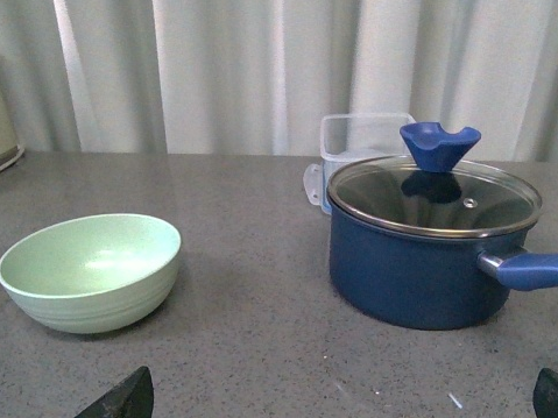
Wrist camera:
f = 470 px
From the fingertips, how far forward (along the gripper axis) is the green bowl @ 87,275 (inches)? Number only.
11.2

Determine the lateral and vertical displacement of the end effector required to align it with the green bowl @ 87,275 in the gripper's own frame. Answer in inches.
left: 7.8, down: 5.5

